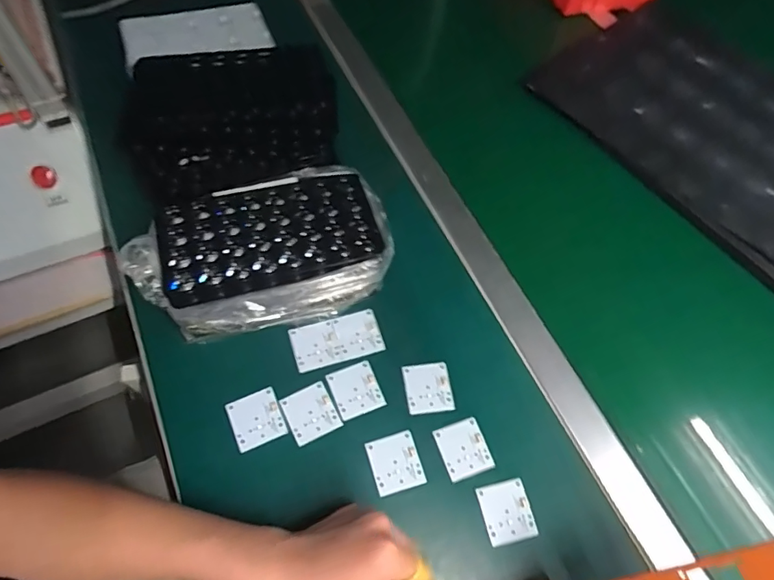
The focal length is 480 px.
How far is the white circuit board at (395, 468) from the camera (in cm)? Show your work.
Edges: (386, 436), (404, 490)
Actual size ≈ 5.3 cm
Apparent size = √((404 − 386)² + (490 − 436)²) = 57 px
Depth = focal length × actual size / apparent size = 480 × 5.3 / 57 = 44.6 cm
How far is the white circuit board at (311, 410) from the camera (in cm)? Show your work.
Edges: (298, 391), (322, 437)
Actual size ≈ 4.9 cm
Apparent size = √((322 − 298)² + (437 − 391)²) = 52 px
Depth = focal length × actual size / apparent size = 480 × 4.9 / 52 = 45.2 cm
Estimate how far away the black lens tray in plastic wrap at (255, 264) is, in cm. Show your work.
Edges: (121, 272), (382, 205)
Actual size ≈ 27.1 cm
Apparent size = √((382 − 121)² + (272 − 205)²) = 269 px
Depth = focal length × actual size / apparent size = 480 × 27.1 / 269 = 48.4 cm
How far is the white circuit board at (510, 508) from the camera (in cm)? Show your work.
Edges: (498, 482), (516, 542)
Actual size ≈ 5.6 cm
Apparent size = √((516 − 498)² + (542 − 482)²) = 63 px
Depth = focal length × actual size / apparent size = 480 × 5.6 / 63 = 42.7 cm
